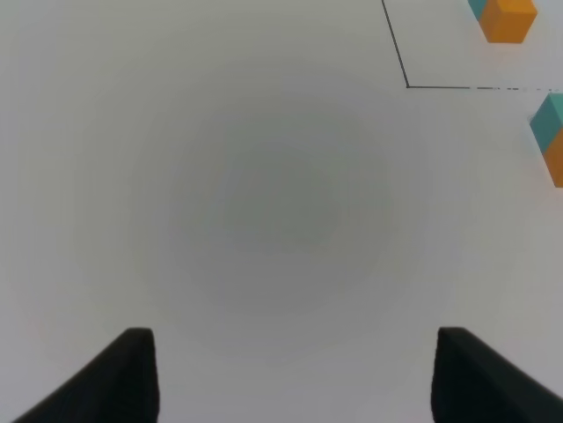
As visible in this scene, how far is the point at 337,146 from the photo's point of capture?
41.2cm

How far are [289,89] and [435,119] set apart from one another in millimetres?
122

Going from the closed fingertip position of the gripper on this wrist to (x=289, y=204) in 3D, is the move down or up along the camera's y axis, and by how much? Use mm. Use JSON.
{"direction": "up", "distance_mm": 37}

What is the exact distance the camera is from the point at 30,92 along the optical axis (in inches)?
16.52

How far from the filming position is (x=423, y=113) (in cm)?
44.2

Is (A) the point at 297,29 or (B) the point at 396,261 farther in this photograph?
(A) the point at 297,29

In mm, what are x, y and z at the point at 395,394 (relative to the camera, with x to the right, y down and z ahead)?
(61, 101, 302)

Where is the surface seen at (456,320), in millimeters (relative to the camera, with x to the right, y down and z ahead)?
(105, 65, 332)

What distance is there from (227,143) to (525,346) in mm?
245

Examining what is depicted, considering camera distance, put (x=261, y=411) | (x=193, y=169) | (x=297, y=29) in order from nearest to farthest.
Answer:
(x=261, y=411), (x=193, y=169), (x=297, y=29)

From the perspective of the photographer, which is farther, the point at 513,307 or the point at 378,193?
the point at 378,193

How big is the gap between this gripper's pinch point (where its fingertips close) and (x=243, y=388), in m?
0.187

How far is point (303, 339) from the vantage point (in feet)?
1.038

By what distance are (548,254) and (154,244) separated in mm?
265

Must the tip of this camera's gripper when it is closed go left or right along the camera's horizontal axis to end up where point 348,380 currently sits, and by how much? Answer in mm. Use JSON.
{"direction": "right", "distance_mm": 32}

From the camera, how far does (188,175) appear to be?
0.384 metres

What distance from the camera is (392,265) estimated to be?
35.2cm

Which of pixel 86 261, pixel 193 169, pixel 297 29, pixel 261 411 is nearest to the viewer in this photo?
pixel 261 411

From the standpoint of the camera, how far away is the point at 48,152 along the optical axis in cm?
38.6

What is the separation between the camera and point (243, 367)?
0.998 feet

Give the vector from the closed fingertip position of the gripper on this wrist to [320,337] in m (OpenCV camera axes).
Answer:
(0.017, 0.043, 0.194)

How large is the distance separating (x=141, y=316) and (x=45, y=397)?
0.210 feet

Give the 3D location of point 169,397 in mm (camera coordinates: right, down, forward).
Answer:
(-63, 98, 291)

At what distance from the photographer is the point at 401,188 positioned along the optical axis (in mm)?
392

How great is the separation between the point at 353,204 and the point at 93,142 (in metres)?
0.196

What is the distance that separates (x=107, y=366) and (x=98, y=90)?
371 millimetres

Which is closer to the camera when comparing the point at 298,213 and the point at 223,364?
the point at 223,364
